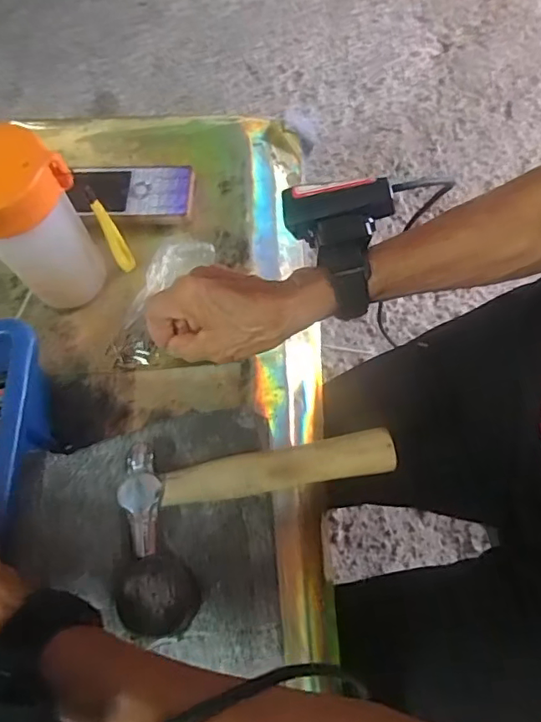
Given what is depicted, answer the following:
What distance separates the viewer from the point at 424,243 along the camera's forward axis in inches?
13.08

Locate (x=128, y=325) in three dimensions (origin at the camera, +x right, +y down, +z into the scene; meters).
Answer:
(-0.109, -0.028, 0.421)

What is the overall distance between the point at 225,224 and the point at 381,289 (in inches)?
6.80

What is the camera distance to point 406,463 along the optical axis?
455mm

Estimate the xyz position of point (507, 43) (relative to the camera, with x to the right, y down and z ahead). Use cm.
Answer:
(57.3, -76.5, 127.3)

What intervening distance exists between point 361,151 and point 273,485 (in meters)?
1.048

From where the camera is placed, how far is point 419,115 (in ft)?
3.982

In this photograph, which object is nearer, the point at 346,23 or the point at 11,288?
the point at 11,288

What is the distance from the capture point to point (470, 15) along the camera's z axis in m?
1.322

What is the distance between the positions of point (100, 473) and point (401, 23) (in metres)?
1.431

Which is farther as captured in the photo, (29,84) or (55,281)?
(29,84)

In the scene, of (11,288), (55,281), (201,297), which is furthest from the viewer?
(11,288)

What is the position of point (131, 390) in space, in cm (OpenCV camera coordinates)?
(-10.2, 2.1, 40.6)

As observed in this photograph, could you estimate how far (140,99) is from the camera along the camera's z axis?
4.158 feet

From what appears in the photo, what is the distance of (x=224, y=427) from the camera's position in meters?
0.330

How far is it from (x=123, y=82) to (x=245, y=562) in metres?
1.314

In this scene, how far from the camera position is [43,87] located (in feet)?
4.339

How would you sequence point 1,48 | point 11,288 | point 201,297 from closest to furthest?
point 201,297 < point 11,288 < point 1,48

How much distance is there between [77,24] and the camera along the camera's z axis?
139.0 centimetres

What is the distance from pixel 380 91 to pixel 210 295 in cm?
110.7

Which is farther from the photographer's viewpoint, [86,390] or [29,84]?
[29,84]

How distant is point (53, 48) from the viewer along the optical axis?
135.8 centimetres

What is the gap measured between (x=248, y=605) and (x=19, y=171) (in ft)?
0.919
